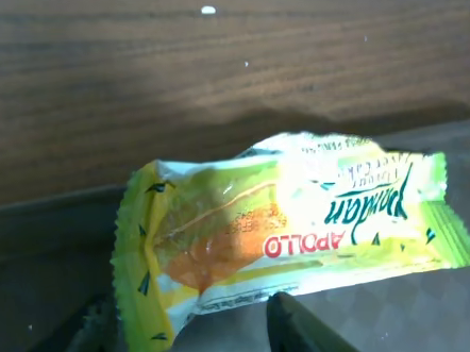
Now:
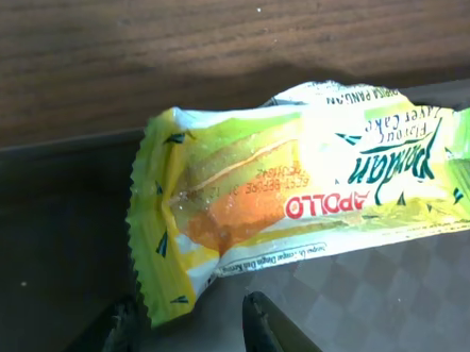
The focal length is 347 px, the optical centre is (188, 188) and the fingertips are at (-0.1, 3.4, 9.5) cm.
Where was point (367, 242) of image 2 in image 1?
[340, 282]
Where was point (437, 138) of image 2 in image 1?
[409, 181]
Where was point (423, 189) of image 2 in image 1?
[397, 229]
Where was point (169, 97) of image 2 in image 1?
[164, 147]
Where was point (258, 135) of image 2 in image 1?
[236, 182]
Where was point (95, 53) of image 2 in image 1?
[96, 108]
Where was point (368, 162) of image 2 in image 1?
[342, 205]
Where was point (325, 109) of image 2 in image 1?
[300, 157]
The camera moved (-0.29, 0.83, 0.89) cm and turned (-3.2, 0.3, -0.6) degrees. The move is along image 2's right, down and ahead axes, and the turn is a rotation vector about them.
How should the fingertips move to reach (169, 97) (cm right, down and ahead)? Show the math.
Same point in image 1: (164, 147)
Lens distortion: small
Corrected for the turn = (164, 147) rotated by (3.2, -0.3, 0.6) degrees = (163, 127)
Disparity in y = 127 - 97 = 30 px
Pixels from centre = 127 - 188 = -61 px
Depth = (focal length * move down - pixels from centre * move ahead) / disparity = (347 * 0.83 - (-61) * 0.89) / 30 = (288.01 - (-54.29)) / 30 = 342.3 / 30 = 11.4 cm
Right of the camera = (x - centre x) * depth / focal length = (169 - 188) * 11.4 / 347 = -0.6 cm
Down from the camera = (y - centre y) * depth / focal length = (97 - 188) * 11.4 / 347 = -3.0 cm
Offset = (right, down, depth) - fingertips = (-0.6, -3.0, 11.4) - (-0.1, 3.4, 9.5) = (-0.5, -6.4, 1.9) cm
Between the fingers? no
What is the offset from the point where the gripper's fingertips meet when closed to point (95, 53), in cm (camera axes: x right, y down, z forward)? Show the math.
Same point in image 1: (96, 108)
Lens distortion: small
Corrected for the turn = (96, 108) rotated by (3.2, -0.3, 0.6) degrees = (94, 86)
Disparity in y = 86 - 53 = 33 px
Pixels from centre = 86 - 188 = -102 px
Depth = (focal length * move down - pixels from centre * move ahead) / disparity = (347 * 0.83 - (-102) * 0.89) / 33 = (288.01 - (-90.78)) / 33 = 378.79 / 33 = 11.5 cm
Right of the camera = (x - centre x) * depth / focal length = (95 - 188) * 11.5 / 347 = -3.1 cm
Down from the camera = (y - centre y) * depth / focal length = (53 - 188) * 11.5 / 347 = -4.5 cm
Offset = (right, down, depth) - fingertips = (-3.1, -4.5, 11.5) - (-0.1, 3.4, 9.5) = (-3.0, -7.9, 2.0) cm
Between the fingers? no
